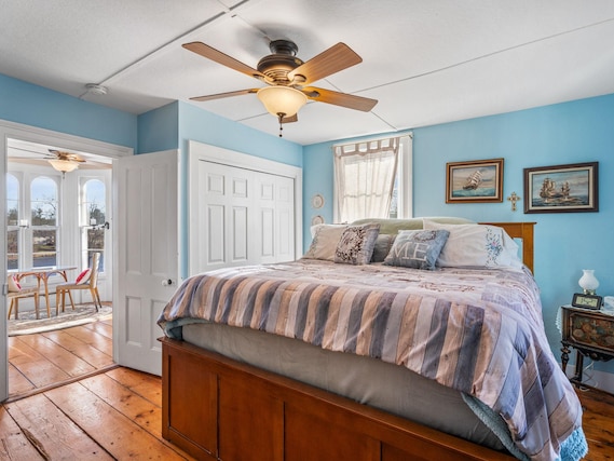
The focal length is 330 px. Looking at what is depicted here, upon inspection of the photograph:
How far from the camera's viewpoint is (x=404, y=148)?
3828 millimetres

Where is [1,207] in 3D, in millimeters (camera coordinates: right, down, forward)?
(-2365, -175, 2651)

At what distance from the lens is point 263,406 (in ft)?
5.19

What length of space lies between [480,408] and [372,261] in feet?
6.15

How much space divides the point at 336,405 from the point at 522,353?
2.34 feet

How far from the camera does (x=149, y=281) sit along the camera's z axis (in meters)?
3.13

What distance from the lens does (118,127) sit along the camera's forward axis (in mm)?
3371

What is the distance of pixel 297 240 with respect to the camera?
4.61 meters

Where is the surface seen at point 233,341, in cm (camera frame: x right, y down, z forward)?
(-40, 61, 181)

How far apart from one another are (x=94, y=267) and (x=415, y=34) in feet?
17.9

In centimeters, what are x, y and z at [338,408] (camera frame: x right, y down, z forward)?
(13, 71, 131)

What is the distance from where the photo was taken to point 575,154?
9.45ft

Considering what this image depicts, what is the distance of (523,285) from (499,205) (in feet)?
5.59

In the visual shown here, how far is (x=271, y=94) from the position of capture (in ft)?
6.54

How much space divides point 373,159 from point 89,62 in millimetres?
2901

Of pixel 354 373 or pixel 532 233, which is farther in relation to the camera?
pixel 532 233

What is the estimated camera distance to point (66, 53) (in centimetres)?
230

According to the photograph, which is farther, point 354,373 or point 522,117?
point 522,117

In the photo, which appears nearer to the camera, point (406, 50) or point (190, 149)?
point (406, 50)

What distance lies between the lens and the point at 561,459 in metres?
1.05

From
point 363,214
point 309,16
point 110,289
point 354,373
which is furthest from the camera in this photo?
point 110,289

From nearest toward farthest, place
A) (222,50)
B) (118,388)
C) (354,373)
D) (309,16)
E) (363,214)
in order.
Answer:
(354,373)
(309,16)
(222,50)
(118,388)
(363,214)

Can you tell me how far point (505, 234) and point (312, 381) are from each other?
2032mm
